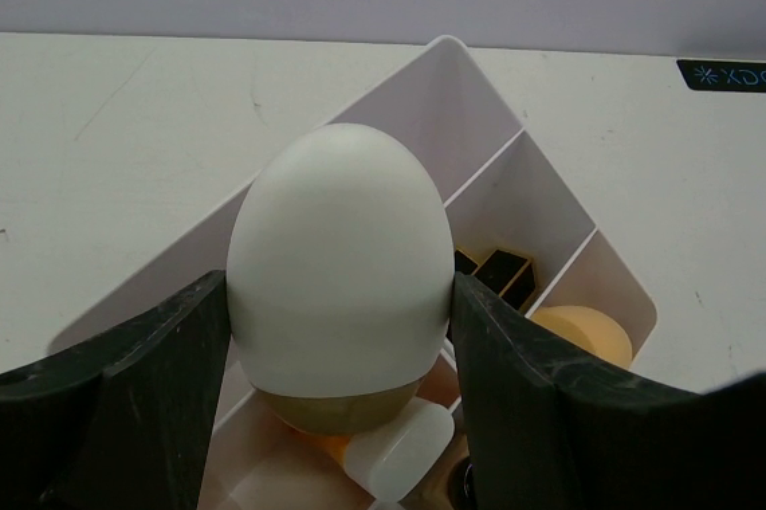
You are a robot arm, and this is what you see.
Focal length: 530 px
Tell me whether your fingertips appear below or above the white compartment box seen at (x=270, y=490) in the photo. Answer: The fingertips appear above the white compartment box seen at (x=270, y=490) in the photo.
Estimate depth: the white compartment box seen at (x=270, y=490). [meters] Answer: Close to 0.248 metres.
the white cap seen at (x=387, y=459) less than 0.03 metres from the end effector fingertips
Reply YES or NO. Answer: NO
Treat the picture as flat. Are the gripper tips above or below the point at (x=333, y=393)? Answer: In the picture, the gripper tips are above the point at (x=333, y=393).
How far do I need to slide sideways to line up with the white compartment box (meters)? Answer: 0.037 metres to the left, approximately.
